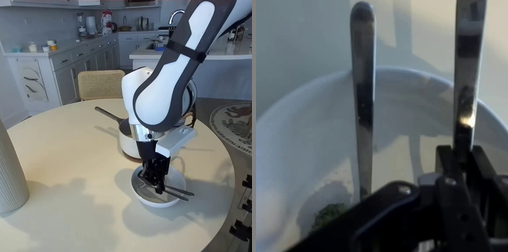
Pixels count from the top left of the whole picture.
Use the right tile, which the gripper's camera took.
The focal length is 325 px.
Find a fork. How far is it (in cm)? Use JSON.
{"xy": [468, 65], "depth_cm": 15.7}
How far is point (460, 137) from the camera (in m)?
0.166
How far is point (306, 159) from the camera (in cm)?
21.4
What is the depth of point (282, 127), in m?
0.195
